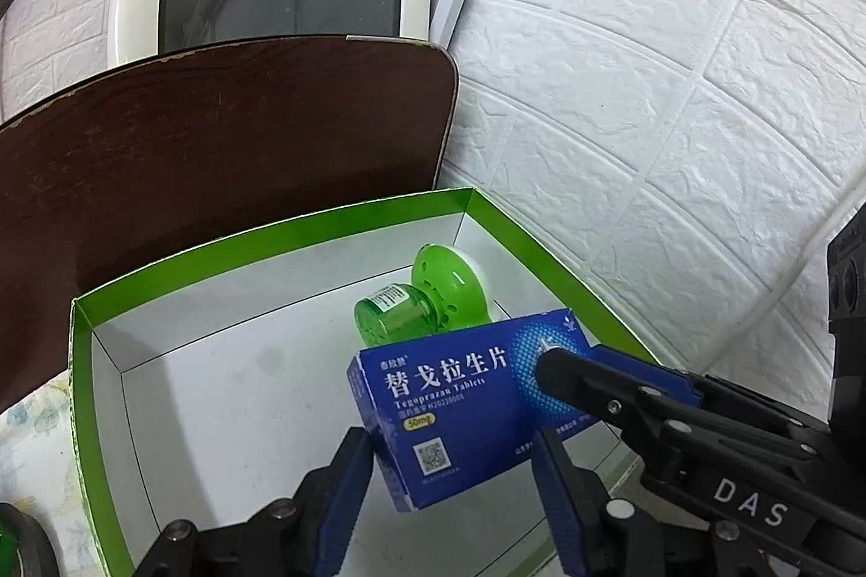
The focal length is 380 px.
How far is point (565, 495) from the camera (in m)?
0.08
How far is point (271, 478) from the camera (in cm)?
16.0
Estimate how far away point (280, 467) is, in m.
0.17
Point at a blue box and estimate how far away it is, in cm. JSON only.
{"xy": [452, 409], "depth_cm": 12.0}
